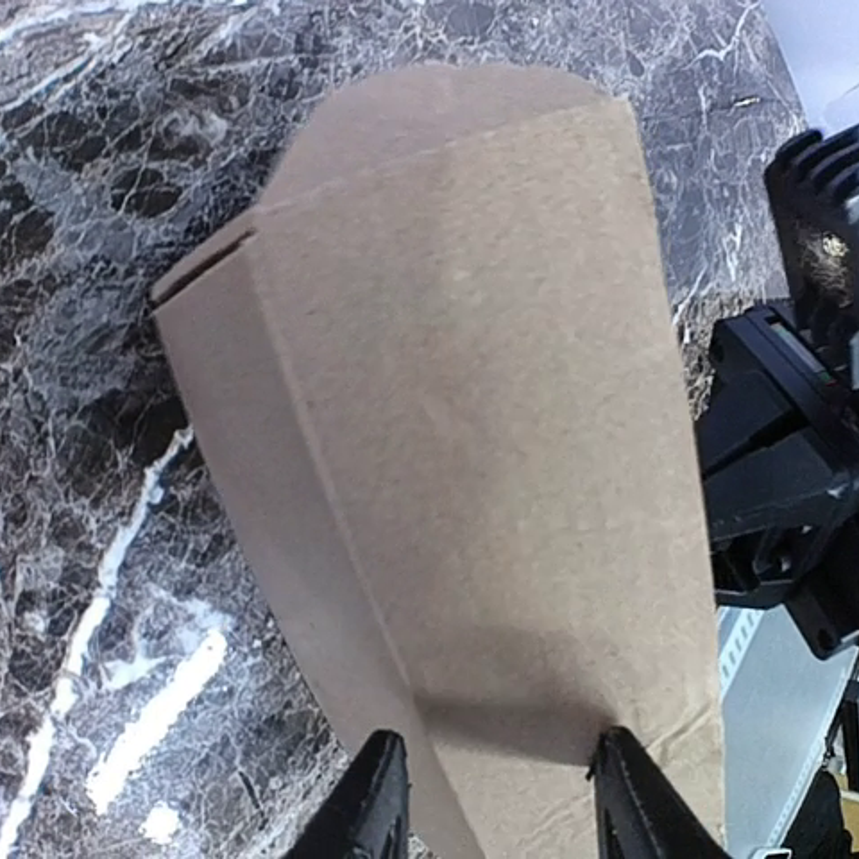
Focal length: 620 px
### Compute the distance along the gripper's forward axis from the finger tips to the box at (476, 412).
about 7mm

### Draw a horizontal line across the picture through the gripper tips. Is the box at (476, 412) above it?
yes

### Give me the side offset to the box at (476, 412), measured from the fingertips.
left: 5mm

